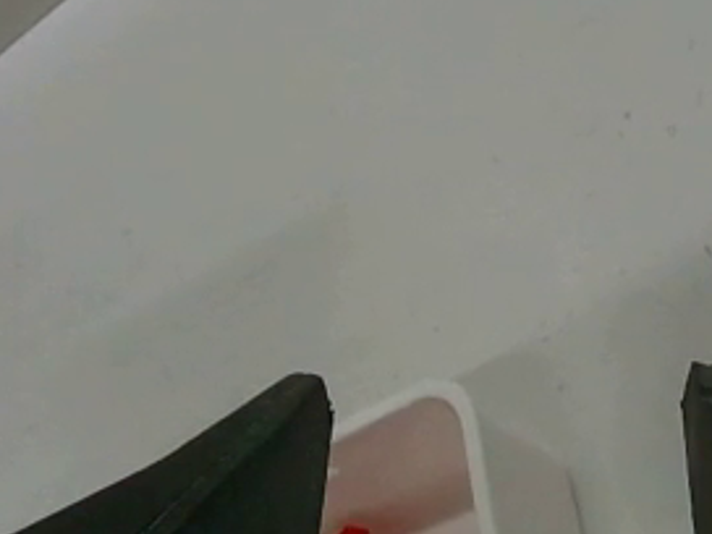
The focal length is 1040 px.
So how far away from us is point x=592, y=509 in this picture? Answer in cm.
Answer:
28.5 centimetres.
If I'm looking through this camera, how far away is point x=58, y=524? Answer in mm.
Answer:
98 millimetres.
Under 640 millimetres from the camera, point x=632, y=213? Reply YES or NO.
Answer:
YES.
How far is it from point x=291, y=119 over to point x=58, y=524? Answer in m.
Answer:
0.362 metres.
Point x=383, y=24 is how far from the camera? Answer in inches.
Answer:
16.8 inches.
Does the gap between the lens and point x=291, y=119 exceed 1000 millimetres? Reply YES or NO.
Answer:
NO.
